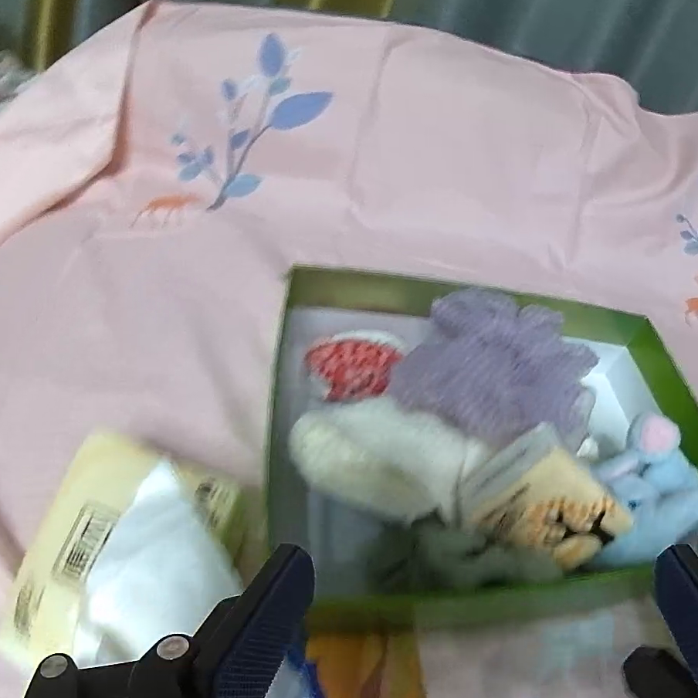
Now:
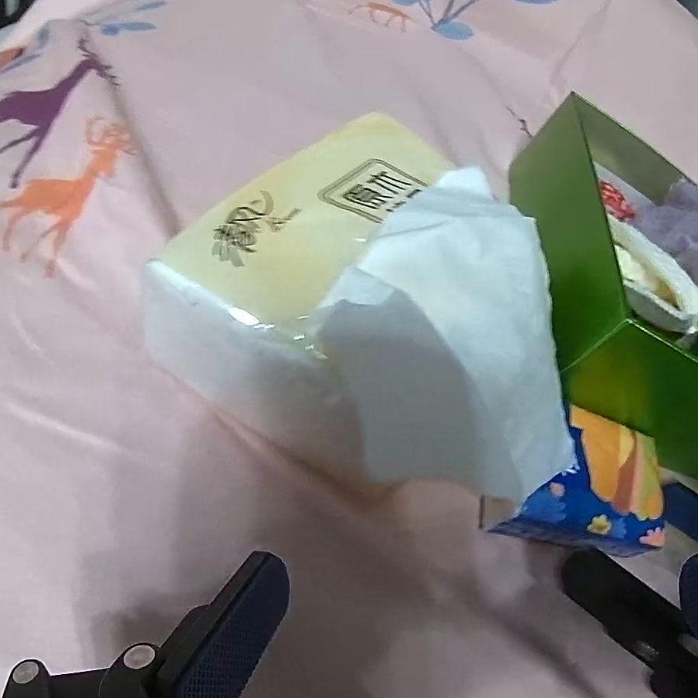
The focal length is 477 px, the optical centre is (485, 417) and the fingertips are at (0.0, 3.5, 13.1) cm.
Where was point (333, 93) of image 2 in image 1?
[112, 352]
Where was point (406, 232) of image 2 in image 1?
[104, 583]
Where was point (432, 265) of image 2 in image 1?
[126, 603]
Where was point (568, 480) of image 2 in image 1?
out of view
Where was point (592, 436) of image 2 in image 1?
[330, 663]
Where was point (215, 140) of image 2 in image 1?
[28, 460]
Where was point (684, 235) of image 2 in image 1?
[424, 390]
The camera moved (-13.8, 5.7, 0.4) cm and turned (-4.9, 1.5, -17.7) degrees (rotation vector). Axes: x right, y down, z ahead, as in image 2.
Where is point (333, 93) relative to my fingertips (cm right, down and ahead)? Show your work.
Same point in image 1: (112, 352)
Lens distortion: too large to triangulate
Estimated depth ≈ 22.6 cm
Right of the camera ≈ -9.1 cm
Down from the camera ≈ -19.4 cm
Offset = (right, down, depth) − fingertips = (-9.1, -19.4, 22.6) − (0.0, 3.5, 13.1) = (-9.1, -22.9, 9.5) cm
Between the fingers? no
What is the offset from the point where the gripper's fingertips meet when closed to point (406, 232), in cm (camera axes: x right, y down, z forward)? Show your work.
Same point in image 1: (104, 583)
Lens distortion: too large to triangulate
Estimated depth ≈ 12.6 cm
Right of the camera ≈ -2.2 cm
Down from the camera ≈ -5.2 cm
Offset = (right, down, depth) − fingertips = (-2.2, -5.2, 12.6) − (0.0, 3.5, 13.1) = (-2.2, -8.7, -0.5) cm
Between the fingers? no
